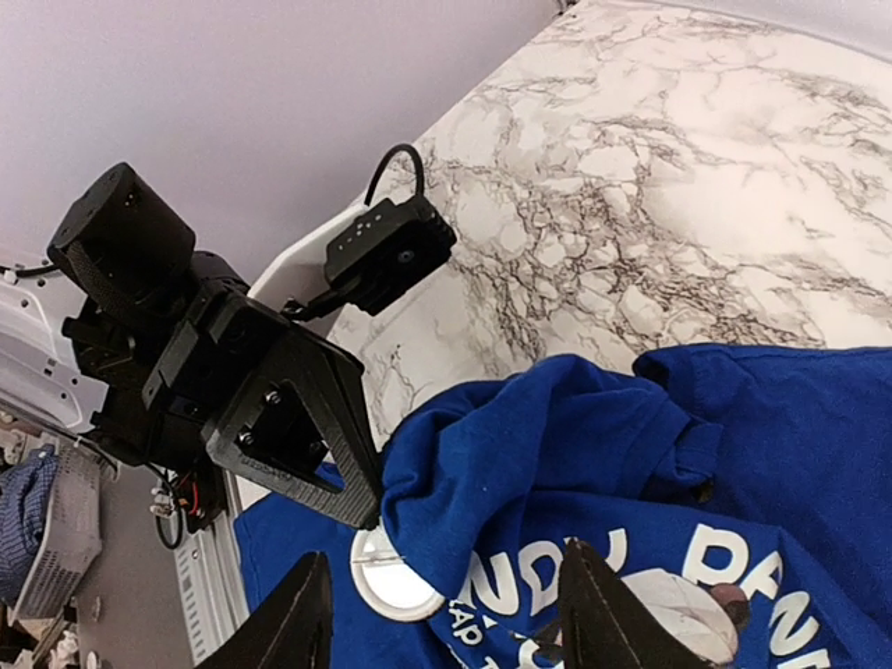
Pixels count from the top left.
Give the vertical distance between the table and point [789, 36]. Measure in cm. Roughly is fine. 0 centimeters
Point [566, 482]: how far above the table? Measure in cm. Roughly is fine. 8 centimeters
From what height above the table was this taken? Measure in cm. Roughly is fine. 27 centimeters
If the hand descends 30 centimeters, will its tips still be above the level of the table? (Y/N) N
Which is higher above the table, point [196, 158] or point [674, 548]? point [196, 158]
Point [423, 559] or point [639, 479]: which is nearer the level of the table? point [639, 479]
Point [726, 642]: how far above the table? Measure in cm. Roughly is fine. 4 centimeters
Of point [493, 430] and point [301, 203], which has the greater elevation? point [493, 430]
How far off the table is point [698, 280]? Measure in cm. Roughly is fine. 0 centimeters
